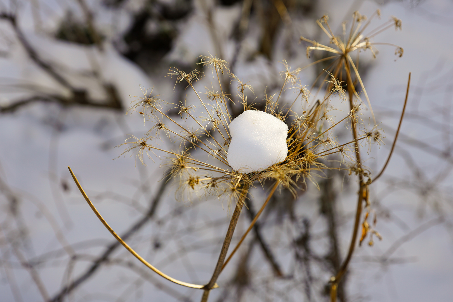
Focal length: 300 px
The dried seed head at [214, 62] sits 0.134 meters from the camera.
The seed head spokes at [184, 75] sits 0.139 meters from the camera.
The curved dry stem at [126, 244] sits 0.124 meters from the camera.
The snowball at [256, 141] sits 0.132 meters from the camera.
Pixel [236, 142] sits 0.131 meters from the camera.
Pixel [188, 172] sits 0.130 meters from the camera.
